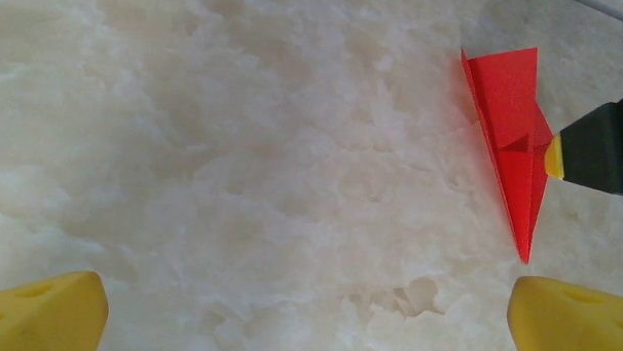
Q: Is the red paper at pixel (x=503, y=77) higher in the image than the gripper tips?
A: Yes.
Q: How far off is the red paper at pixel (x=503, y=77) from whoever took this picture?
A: 0.388m.
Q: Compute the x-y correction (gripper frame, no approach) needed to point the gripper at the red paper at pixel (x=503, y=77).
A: Right: 0.189m / down: 0.038m.
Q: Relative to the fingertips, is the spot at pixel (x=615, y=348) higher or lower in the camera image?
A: Lower.
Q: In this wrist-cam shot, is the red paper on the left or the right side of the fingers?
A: Right.
